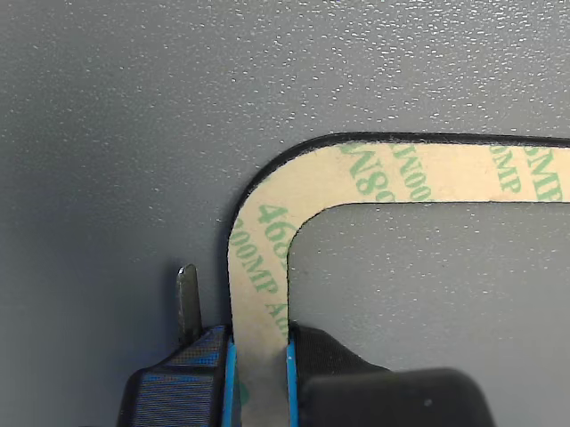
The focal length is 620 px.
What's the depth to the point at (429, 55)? 4.1 inches
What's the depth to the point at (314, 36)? 4.0 inches
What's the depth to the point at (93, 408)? 5.5 inches
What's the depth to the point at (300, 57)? 4.1 inches
